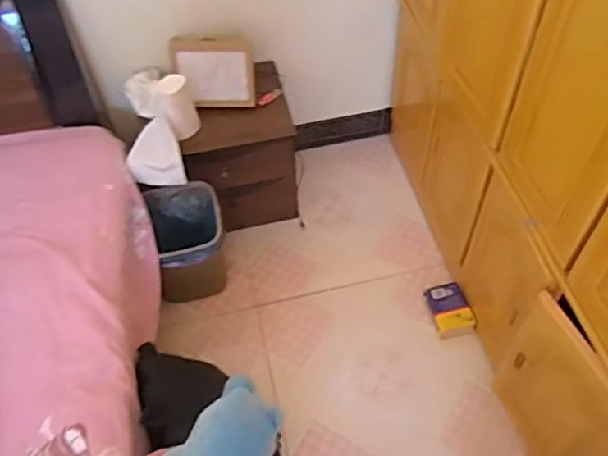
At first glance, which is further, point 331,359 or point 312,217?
point 312,217

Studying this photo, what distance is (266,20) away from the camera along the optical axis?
1.919 metres

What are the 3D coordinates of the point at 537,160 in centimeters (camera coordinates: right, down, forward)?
(45.0, -13.0, 111.8)

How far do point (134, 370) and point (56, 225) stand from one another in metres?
0.409

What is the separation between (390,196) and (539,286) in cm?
77.5

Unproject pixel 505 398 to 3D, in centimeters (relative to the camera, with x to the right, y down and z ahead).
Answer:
(47.2, 39.8, 136.0)

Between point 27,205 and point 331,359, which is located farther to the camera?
point 331,359

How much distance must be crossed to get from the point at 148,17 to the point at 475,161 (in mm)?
1054

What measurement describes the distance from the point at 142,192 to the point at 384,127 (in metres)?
0.896

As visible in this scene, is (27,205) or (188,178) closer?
(27,205)

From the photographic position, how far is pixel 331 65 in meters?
2.015

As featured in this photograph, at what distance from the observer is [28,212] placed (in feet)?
4.699

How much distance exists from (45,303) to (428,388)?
0.976 metres

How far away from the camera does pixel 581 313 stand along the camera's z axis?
105.6 centimetres

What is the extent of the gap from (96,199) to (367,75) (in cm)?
103.9

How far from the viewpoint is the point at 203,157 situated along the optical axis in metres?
1.611

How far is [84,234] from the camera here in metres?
1.382

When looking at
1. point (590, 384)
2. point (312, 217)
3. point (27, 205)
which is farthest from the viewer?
point (312, 217)

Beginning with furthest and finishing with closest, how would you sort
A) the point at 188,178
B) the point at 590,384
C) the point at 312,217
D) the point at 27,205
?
the point at 312,217, the point at 188,178, the point at 27,205, the point at 590,384

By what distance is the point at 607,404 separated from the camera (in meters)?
1.029

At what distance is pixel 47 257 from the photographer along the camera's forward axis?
1358mm

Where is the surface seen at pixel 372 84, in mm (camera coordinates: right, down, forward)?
(237, -500, 2037)

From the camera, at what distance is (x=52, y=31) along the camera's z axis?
5.210 feet
